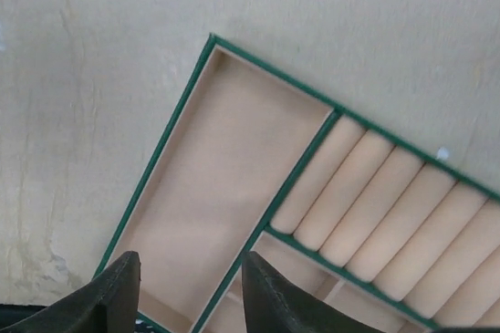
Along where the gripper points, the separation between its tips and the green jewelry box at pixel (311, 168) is 6 centimeters.
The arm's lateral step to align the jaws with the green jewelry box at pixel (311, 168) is 6 centimeters right.
